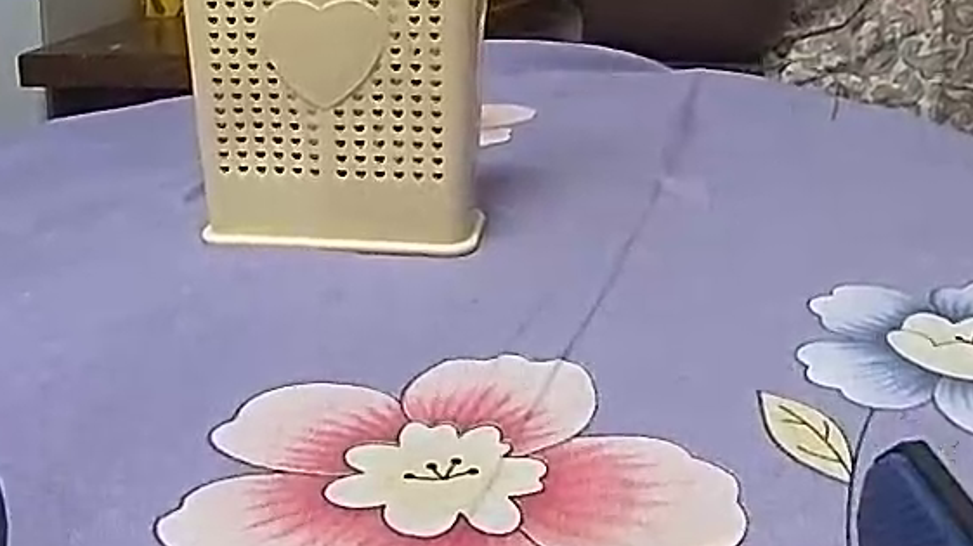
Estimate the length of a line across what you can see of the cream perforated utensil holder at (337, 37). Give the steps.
Physical size ≈ 13.2 cm
Edge pixels: (193, 84), (476, 84)
Size in the image = 476 − 193 = 283 px
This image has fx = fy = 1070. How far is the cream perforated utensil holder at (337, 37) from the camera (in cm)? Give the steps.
Depth = focal length × physical size / size in the image = 1070 × 13.2 / 283 = 49.9 cm
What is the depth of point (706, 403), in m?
0.35
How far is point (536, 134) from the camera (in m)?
0.70
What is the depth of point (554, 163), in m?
0.63
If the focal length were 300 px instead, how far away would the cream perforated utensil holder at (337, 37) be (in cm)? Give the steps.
Depth = focal length × physical size / size in the image = 300 × 13.2 / 283 = 14.0 cm
